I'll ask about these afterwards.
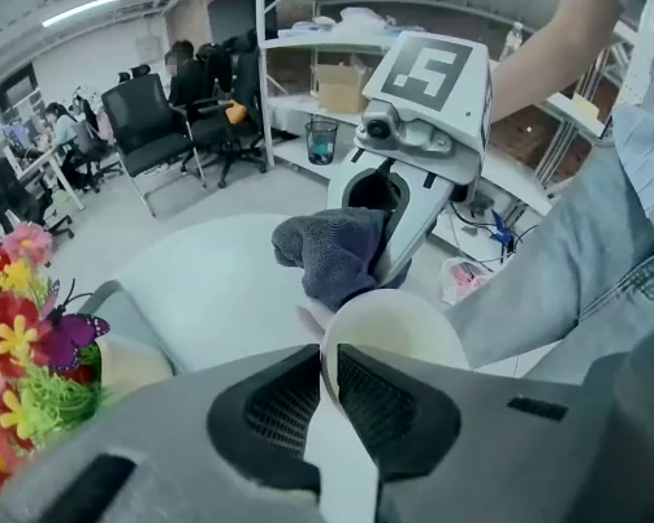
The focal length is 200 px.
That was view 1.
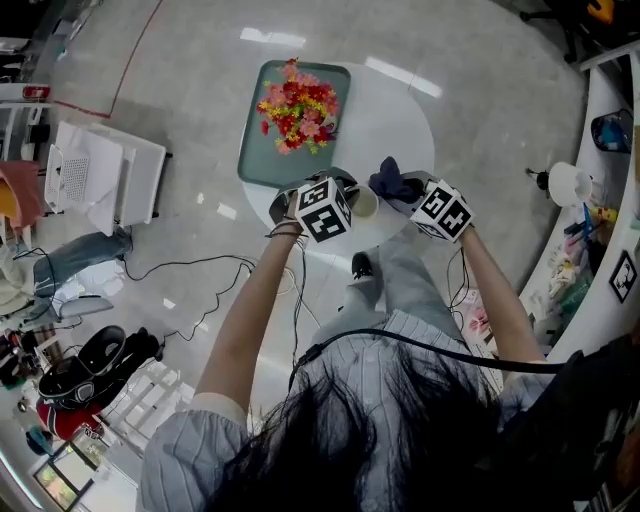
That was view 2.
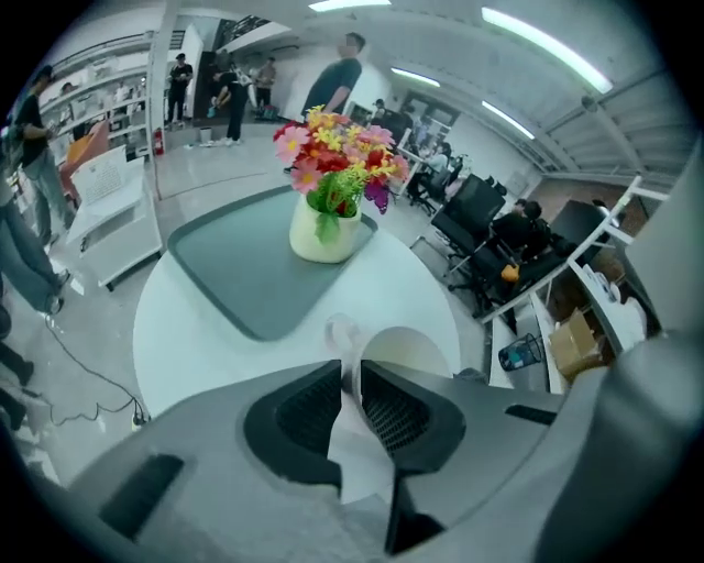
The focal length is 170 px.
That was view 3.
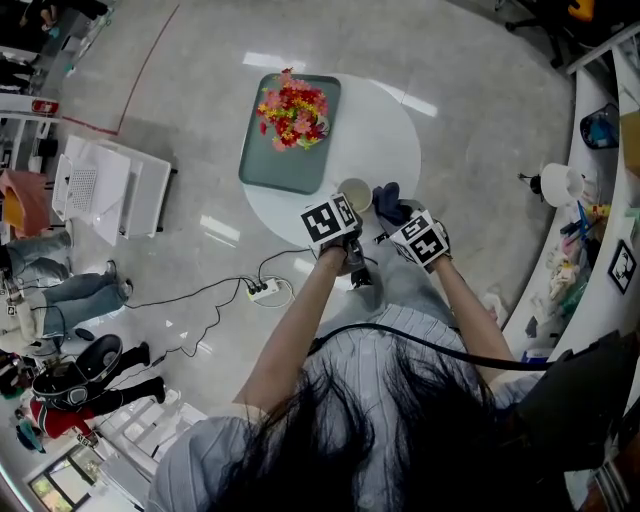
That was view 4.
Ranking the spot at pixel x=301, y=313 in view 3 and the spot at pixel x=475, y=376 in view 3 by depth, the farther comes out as the spot at pixel x=301, y=313 in view 3.
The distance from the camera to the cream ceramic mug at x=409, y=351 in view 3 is 125 mm.
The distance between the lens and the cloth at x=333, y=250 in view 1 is 116 mm.
